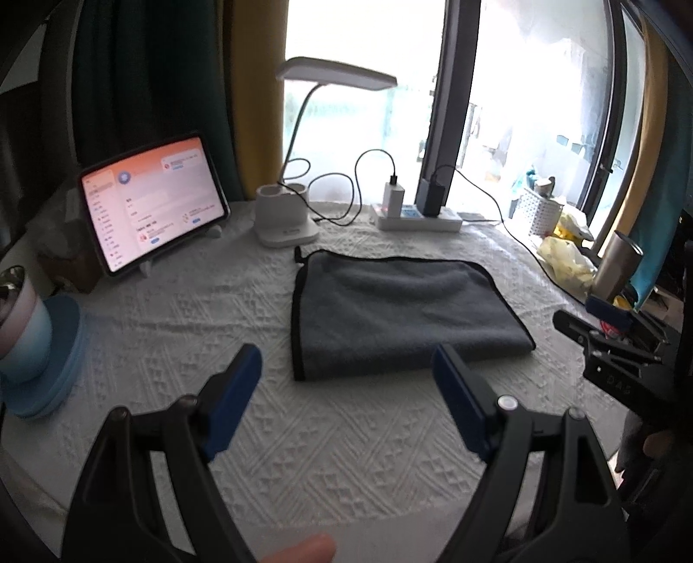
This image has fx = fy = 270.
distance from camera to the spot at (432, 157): 61.0 cm
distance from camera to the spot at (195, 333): 26.1 cm
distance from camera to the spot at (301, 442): 19.1 cm
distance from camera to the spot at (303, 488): 15.9 cm
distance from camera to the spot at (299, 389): 23.1 cm
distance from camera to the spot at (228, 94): 34.6 cm
